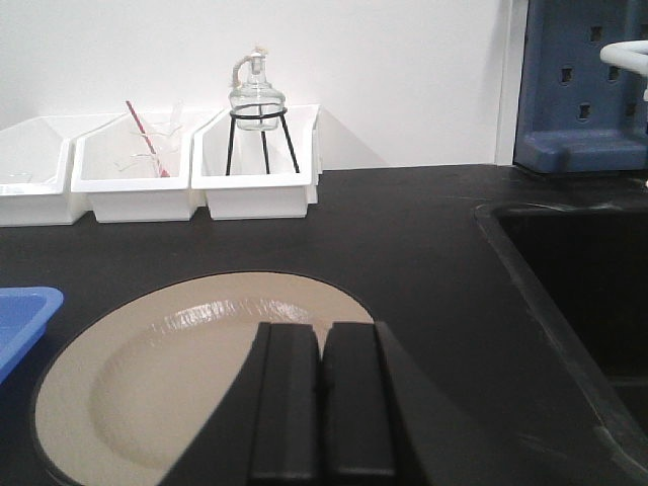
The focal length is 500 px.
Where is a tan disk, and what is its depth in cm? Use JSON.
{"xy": [152, 385], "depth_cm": 34.6}
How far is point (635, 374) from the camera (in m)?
0.732
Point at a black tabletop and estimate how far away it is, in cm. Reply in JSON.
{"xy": [425, 233], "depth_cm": 61.1}
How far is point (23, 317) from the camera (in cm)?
45.7
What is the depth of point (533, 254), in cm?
66.4
